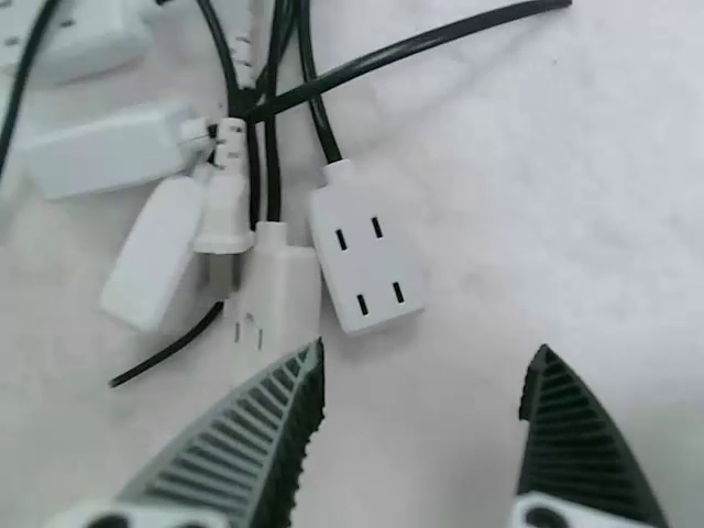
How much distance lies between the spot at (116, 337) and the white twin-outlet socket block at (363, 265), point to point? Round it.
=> 10 cm
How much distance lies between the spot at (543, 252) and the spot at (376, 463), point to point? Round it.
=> 10 cm
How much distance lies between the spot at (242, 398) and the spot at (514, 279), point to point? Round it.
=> 11 cm
